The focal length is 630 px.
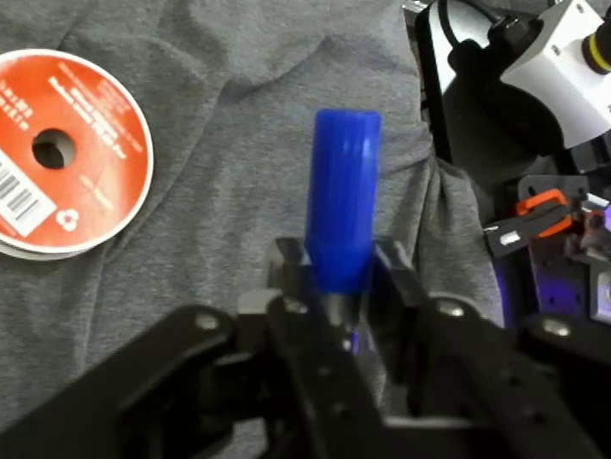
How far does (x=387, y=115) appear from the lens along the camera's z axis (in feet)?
1.404

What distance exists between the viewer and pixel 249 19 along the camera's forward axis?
14.81 inches

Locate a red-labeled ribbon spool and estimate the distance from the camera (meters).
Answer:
(92, 161), 0.295 meters

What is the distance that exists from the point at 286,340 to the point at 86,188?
0.208 metres

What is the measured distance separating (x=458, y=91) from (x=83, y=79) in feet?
0.926

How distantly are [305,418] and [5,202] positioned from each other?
0.759 ft

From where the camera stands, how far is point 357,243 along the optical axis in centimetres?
16.5

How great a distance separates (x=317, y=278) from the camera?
165mm

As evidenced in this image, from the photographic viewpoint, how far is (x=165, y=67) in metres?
0.345

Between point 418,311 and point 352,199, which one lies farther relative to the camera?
point 352,199

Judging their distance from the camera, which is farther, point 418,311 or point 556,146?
point 556,146

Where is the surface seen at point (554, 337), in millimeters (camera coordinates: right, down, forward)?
(46, 20, 124)

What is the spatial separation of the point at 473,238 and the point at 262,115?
0.501 ft

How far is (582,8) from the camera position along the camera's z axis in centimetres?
47.4

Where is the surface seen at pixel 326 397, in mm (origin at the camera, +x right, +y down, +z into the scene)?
(3, 25, 94)

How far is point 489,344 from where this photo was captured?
116 mm

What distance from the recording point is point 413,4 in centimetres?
48.2

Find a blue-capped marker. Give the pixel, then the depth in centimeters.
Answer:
[344, 186], 16.4 centimeters

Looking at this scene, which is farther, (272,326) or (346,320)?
(346,320)
